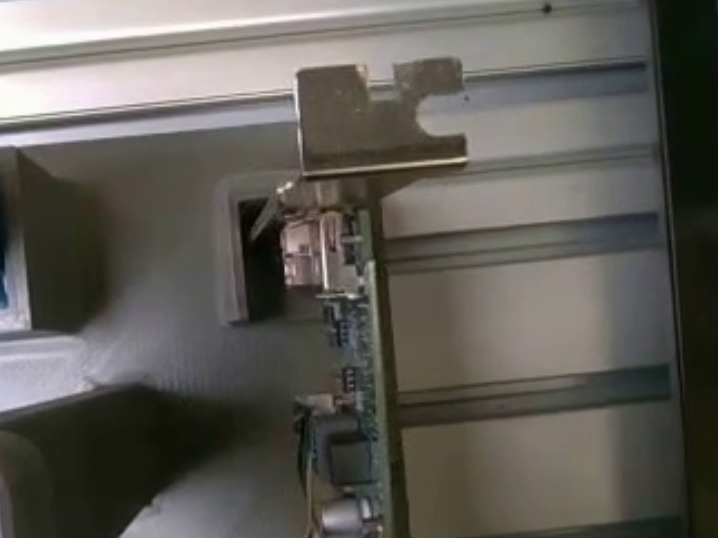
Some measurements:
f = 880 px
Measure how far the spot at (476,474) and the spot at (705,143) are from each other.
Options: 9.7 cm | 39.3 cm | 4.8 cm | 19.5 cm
9.7 cm
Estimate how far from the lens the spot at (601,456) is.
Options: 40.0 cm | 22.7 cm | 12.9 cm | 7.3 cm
22.7 cm
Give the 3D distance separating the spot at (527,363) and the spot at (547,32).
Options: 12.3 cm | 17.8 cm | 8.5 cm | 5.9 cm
8.5 cm
